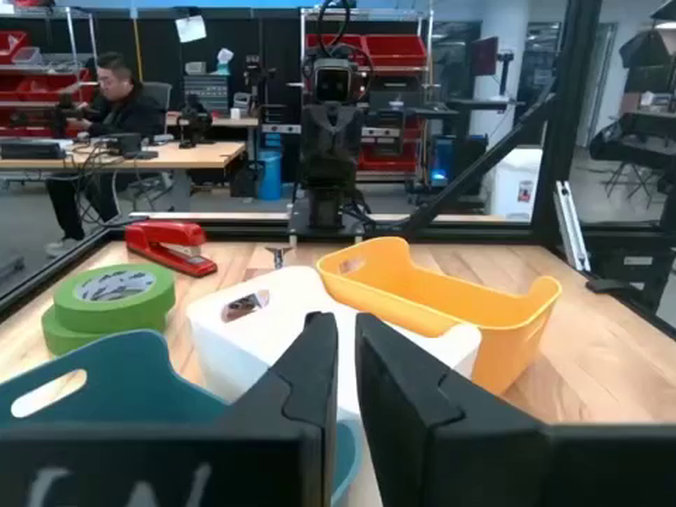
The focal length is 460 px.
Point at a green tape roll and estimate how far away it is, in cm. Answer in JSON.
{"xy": [116, 297], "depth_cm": 45.5}
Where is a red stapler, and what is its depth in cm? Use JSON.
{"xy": [166, 241], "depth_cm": 68.2}
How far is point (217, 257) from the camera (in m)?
0.70
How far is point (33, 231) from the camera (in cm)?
350.3
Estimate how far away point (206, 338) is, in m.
0.34
